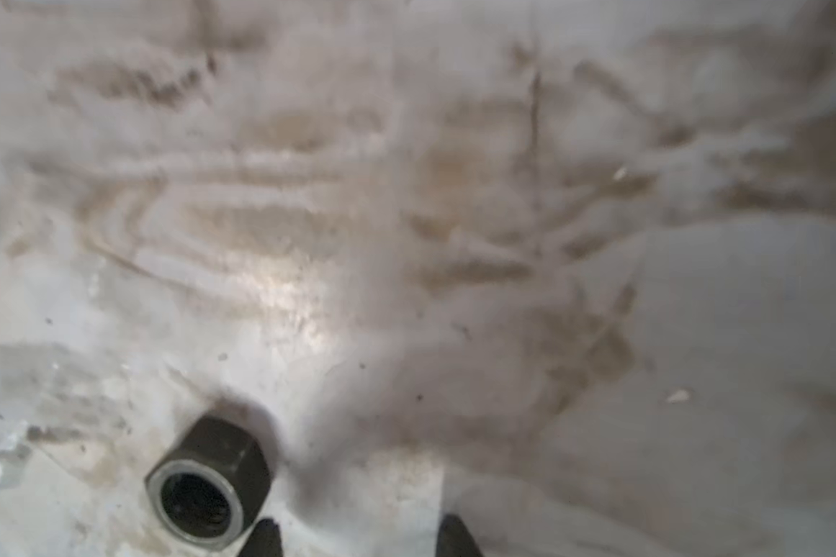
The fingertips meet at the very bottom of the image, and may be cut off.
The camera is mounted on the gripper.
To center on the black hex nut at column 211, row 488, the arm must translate left.
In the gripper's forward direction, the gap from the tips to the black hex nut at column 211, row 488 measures 0.006 metres.
